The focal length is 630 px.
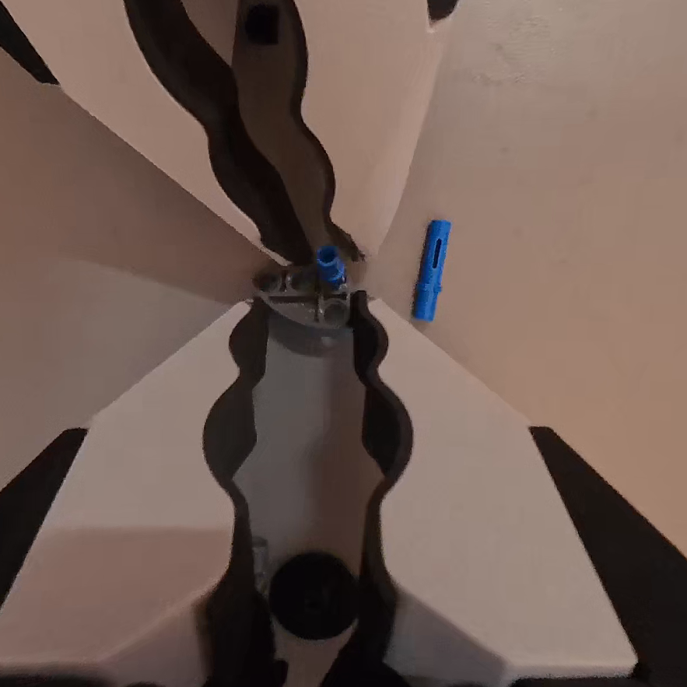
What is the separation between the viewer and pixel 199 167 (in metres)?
0.115

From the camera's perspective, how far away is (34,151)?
0.153 metres

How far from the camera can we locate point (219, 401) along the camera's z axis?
97 millimetres

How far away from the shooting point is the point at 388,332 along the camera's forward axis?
11.8 centimetres

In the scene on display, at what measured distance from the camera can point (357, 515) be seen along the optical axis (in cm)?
16.2

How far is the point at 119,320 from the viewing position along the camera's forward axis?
0.157 m

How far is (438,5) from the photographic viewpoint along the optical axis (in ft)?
0.288

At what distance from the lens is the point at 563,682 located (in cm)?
6.2

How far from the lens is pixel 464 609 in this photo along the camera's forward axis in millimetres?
68
